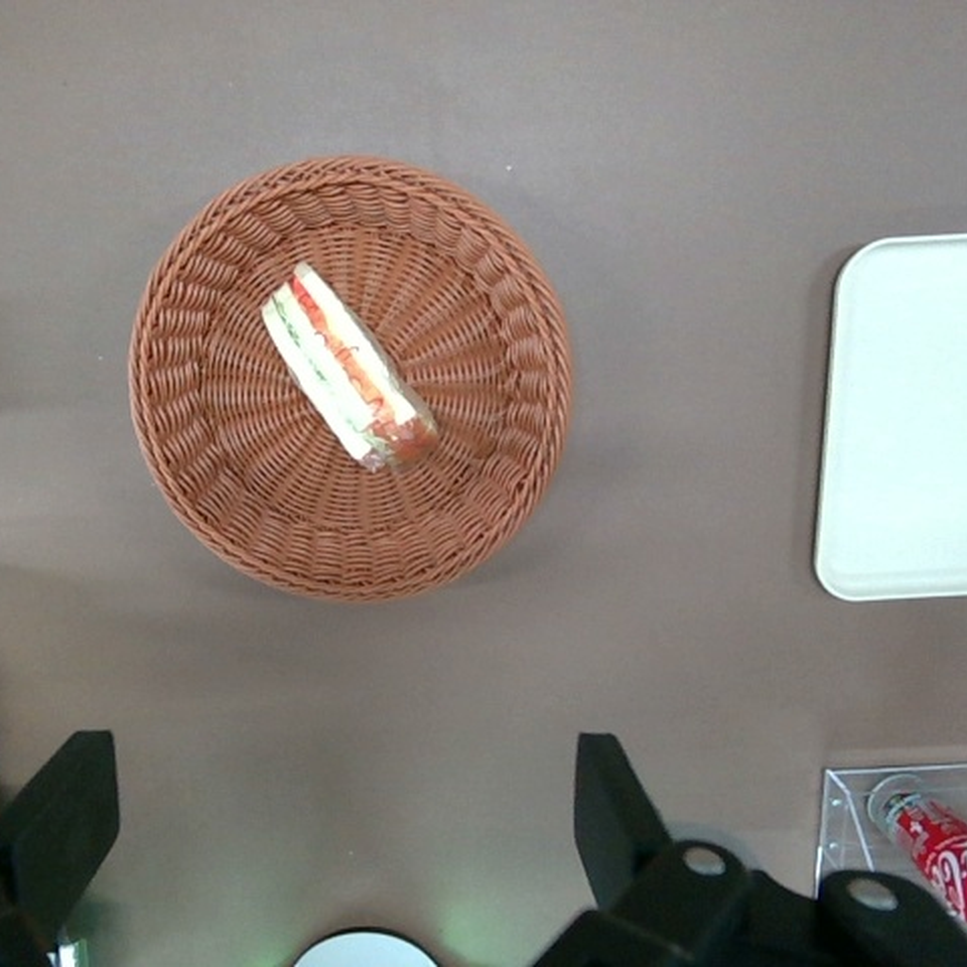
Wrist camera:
Which sideways direction should the gripper take to line up with the sandwich?
=> left
If the robot picked up the sandwich, would it need to carry it left or right to reach the basket @ (196,466)?
=> left
Moving the gripper 0.2 meters ahead, are its fingertips left short of the basket @ (196,466)? Write 1 for yes and 0 for no.
=> 1
